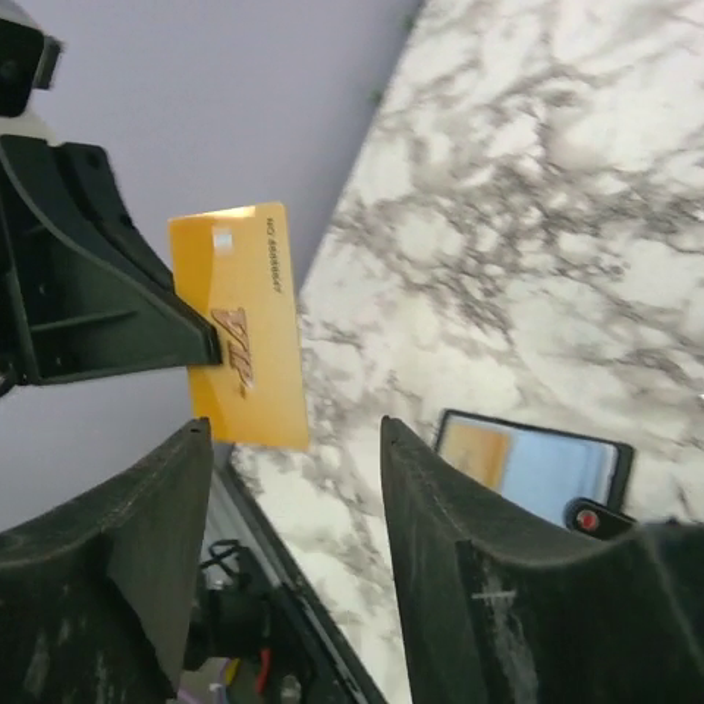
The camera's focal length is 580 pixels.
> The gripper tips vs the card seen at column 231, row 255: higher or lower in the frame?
The gripper tips are lower in the frame.
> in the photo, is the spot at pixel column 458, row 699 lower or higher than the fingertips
The spot at pixel column 458, row 699 is lower in the photo.
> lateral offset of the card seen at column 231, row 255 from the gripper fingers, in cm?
I'd say 2.4 centimetres left.
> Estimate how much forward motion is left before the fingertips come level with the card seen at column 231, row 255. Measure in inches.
The card seen at column 231, row 255 is 2.9 inches ahead.
